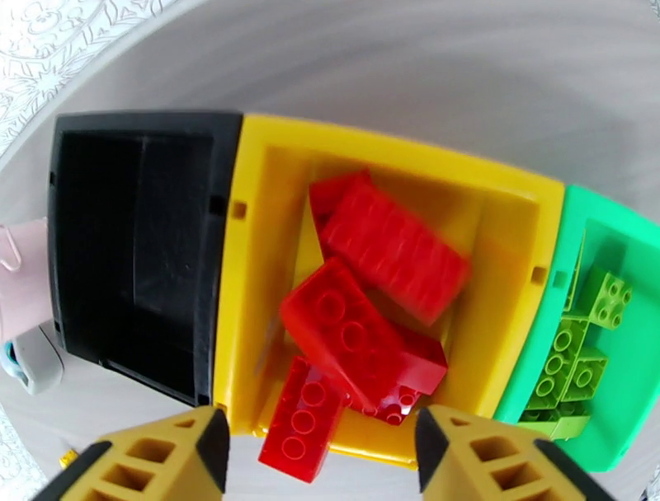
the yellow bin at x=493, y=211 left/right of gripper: right
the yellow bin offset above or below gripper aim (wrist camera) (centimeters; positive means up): +3.2
